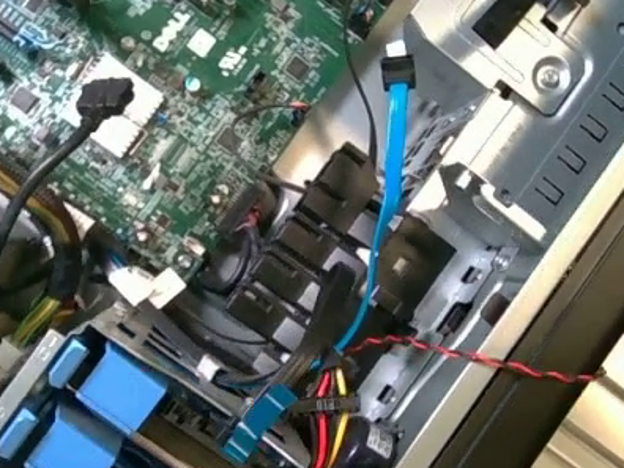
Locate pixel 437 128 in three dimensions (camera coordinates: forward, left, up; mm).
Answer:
(360, -69, 58)

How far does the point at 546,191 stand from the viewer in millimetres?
312

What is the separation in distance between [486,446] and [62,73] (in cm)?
29.3

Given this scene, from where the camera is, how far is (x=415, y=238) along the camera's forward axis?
0.299m

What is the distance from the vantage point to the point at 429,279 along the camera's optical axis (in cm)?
29.9

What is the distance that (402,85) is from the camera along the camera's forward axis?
276mm

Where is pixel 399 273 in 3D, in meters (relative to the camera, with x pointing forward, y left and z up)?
(0.298, -0.041, -0.019)

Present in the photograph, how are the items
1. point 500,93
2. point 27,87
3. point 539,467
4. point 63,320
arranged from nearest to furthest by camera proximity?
point 63,320 → point 500,93 → point 27,87 → point 539,467

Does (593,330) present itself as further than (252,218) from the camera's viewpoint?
No

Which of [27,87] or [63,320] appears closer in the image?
[63,320]

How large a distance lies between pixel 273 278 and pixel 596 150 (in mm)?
169

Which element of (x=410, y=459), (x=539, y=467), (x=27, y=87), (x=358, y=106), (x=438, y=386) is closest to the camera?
(x=410, y=459)

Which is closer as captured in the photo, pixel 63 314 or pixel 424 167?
pixel 63 314

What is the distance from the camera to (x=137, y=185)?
35.4 cm

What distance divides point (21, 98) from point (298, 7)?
0.169 meters

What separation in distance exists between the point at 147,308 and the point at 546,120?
0.698 ft

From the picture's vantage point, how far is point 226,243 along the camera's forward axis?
0.372m

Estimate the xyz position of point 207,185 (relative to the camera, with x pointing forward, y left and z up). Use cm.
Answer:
(36.2, 6.2, 2.8)

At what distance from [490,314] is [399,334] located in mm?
56

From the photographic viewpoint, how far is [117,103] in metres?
0.277

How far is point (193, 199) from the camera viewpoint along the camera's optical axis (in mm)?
360

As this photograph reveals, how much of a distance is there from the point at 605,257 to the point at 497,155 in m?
0.086

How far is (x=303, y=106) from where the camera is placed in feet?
1.167
